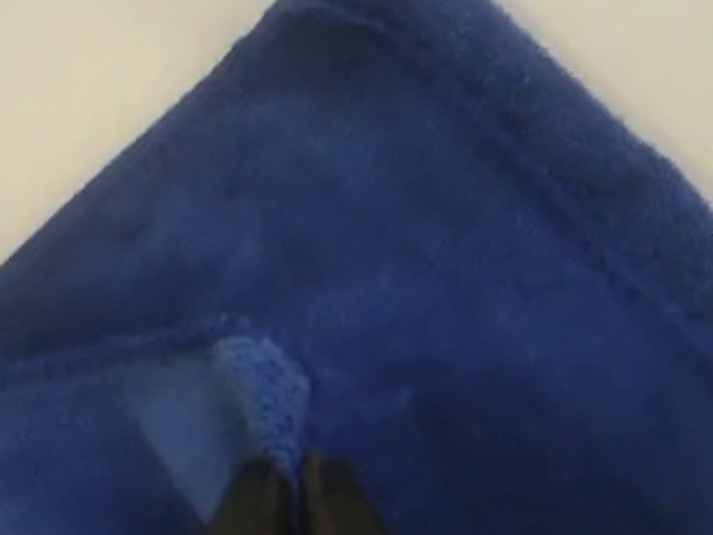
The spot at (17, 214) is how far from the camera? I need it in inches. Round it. 9
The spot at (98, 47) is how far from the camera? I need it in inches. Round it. 9
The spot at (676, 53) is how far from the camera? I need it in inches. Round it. 8
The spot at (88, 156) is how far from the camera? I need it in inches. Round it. 9
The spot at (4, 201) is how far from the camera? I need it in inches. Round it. 9
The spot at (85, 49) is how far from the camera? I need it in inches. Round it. 9
